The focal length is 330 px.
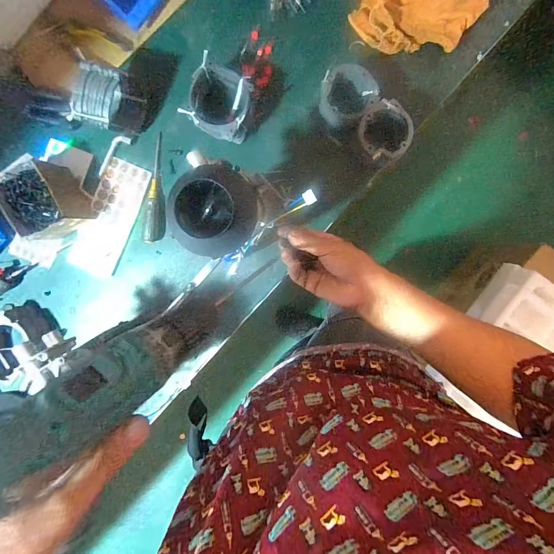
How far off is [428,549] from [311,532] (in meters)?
0.072

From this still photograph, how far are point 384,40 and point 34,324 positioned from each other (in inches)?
36.61

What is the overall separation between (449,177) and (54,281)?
4.699 feet

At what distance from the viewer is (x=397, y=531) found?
7.29 inches

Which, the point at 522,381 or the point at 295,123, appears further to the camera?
the point at 295,123

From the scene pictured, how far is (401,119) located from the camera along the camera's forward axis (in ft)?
1.860

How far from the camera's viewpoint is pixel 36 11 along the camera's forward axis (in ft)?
2.129

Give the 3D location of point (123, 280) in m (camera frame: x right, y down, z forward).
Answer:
(-0.335, 0.000, 0.764)

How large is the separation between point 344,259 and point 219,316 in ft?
1.270

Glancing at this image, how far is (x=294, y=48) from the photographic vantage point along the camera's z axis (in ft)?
2.098

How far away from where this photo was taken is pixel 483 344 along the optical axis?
0.358 m

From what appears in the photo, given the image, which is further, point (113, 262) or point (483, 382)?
point (113, 262)

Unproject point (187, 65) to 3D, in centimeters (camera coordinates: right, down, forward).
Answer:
(-18.7, -44.8, 66.3)

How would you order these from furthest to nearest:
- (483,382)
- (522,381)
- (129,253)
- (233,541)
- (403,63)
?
(129,253) > (403,63) > (483,382) > (522,381) > (233,541)

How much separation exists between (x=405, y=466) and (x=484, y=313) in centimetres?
74.3

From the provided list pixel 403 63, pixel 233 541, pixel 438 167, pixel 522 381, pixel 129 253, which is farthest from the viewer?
pixel 438 167

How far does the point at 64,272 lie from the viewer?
0.779m

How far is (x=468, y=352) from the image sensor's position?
0.368 meters

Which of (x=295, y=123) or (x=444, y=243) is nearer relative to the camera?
(x=295, y=123)

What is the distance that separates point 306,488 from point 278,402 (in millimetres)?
110

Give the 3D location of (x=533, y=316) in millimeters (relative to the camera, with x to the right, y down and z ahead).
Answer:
(645, 94, 803)

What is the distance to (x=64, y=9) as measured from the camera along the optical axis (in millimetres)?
650

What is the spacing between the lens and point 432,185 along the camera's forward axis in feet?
4.544
